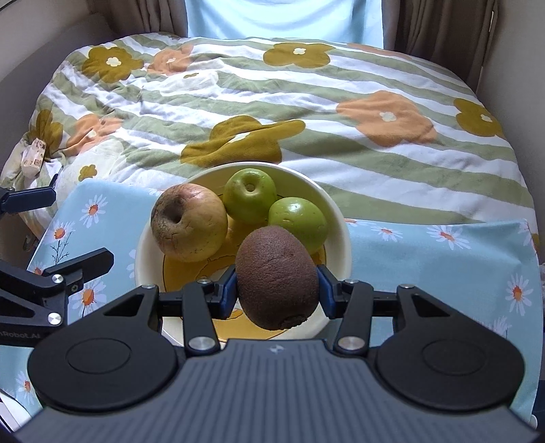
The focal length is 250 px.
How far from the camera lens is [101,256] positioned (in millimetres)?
132

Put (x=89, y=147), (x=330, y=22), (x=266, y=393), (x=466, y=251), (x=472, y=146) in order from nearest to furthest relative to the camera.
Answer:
(x=266, y=393) → (x=466, y=251) → (x=472, y=146) → (x=89, y=147) → (x=330, y=22)

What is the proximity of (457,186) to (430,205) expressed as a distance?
0.105 meters

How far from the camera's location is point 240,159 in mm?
554

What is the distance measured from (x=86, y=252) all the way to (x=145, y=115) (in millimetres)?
650

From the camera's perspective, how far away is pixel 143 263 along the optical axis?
8.43 inches

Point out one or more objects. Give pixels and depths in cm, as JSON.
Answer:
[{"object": "green apple", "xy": [298, 220], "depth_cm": 20.5}, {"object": "white bowl", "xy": [341, 235], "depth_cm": 21.4}, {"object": "wrinkled yellow-brown apple", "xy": [189, 222], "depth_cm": 19.7}, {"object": "brown kiwi", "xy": [278, 278], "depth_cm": 11.2}]

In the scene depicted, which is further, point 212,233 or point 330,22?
point 330,22

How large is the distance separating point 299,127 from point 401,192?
276mm

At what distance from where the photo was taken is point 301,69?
2.545 feet

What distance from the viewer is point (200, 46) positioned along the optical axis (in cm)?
92.6

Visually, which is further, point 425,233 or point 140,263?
point 425,233

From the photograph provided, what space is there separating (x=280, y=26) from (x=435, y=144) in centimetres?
108.3

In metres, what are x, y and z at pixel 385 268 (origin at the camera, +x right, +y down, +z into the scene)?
(0.108, 0.057, 0.229)

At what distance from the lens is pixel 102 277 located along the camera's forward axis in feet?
0.787

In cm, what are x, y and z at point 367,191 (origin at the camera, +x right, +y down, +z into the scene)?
(18.9, -3.9, 49.7)

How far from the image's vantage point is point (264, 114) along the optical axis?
662mm

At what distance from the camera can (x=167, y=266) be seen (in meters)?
0.235
